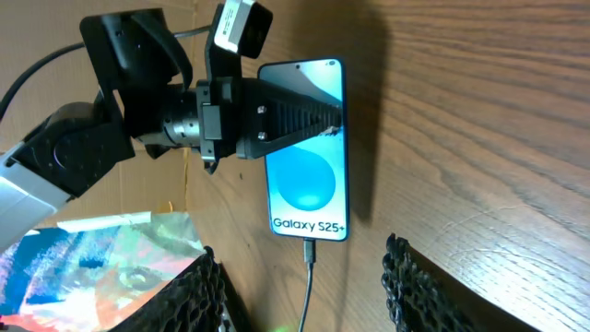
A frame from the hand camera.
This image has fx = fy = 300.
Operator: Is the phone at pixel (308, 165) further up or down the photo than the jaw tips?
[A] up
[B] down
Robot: [A] up
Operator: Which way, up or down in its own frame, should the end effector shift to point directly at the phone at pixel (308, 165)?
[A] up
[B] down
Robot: [B] down
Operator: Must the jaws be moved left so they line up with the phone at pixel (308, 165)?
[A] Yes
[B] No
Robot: [B] No
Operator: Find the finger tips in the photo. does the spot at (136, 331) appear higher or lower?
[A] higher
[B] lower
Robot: [B] lower
